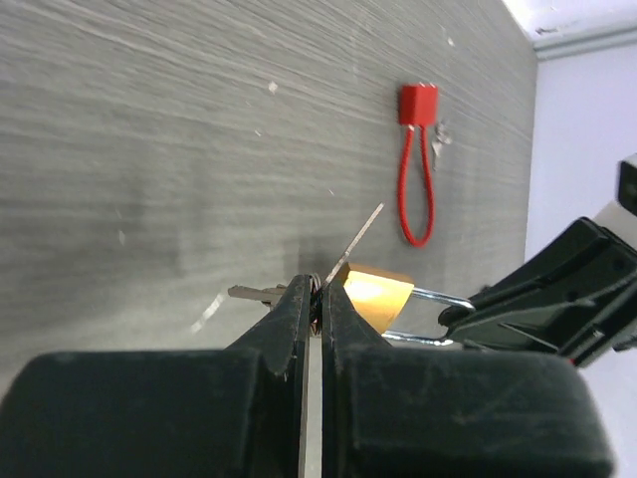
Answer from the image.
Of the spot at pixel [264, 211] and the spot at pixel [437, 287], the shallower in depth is the spot at pixel [264, 211].
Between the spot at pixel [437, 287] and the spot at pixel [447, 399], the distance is 390 millimetres.
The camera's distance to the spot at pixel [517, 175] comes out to 616 millimetres.
